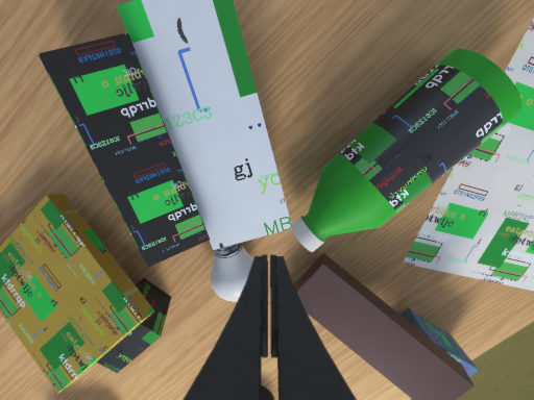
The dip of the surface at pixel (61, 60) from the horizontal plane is 19 deg.
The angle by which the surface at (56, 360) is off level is 27 deg.
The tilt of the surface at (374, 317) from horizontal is 20 deg.
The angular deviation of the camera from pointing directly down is 24 deg.
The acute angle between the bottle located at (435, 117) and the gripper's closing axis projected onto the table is 44 deg.
